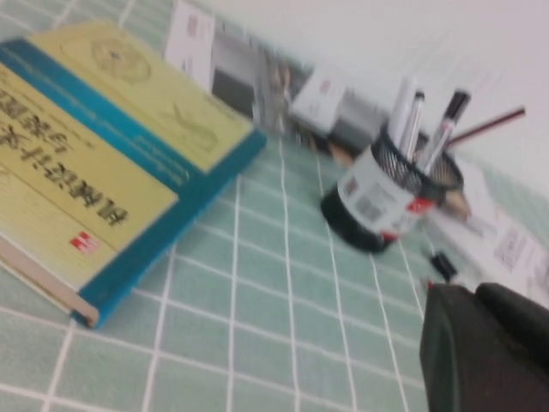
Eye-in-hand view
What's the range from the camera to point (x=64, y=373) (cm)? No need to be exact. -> 28
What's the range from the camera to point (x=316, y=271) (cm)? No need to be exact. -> 46
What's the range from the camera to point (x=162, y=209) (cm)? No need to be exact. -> 37
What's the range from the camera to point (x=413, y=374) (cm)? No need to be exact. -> 43
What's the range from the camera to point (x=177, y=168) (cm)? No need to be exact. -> 41
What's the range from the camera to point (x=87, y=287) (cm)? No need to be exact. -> 29
